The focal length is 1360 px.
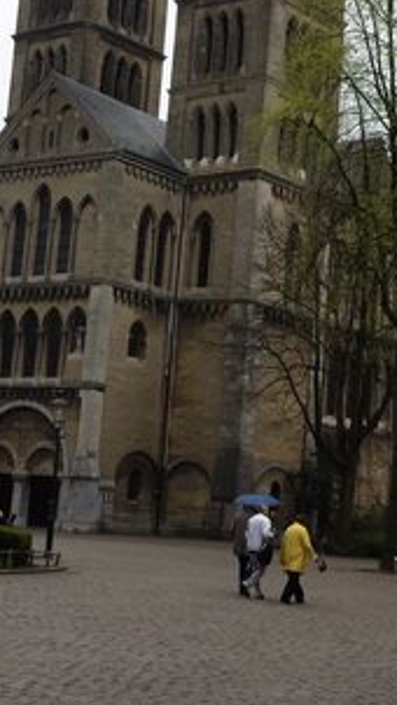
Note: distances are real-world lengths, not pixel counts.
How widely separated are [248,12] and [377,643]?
42.8 meters

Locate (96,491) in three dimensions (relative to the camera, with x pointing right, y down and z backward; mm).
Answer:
(-3604, 4916, -49658)

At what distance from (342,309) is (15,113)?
21.2m

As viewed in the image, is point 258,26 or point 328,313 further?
point 258,26

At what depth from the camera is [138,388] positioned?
52639 millimetres

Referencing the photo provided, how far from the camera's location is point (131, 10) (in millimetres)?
65015

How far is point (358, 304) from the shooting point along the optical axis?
124 ft

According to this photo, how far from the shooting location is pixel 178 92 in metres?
56.4

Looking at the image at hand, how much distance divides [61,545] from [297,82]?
13720 mm

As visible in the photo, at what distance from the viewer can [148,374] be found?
174 feet

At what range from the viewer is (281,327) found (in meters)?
52.4

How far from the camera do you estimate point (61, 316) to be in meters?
52.4

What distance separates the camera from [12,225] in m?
55.5

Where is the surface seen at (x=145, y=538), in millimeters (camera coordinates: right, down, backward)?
(-1817, 6458, -48792)

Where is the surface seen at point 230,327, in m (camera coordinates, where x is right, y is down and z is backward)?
(1.12, -0.88, -48.49)

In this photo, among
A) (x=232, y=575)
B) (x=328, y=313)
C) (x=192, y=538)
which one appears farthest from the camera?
(x=192, y=538)

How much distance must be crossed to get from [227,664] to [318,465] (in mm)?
37613

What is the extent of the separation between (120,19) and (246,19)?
10861 millimetres

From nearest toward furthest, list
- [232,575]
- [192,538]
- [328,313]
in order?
[232,575] < [328,313] < [192,538]

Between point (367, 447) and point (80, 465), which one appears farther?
point (367, 447)

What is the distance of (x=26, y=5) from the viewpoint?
214 feet

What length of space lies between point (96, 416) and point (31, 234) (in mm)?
8596

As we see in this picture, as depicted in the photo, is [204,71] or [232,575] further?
[204,71]
